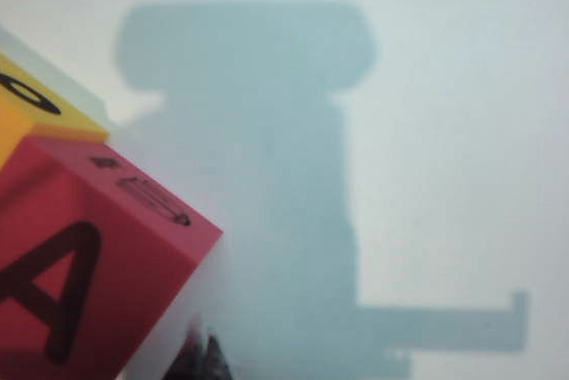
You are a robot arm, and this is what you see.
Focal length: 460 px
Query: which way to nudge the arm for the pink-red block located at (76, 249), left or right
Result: left
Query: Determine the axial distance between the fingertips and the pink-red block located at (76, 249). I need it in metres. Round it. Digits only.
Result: 0.02
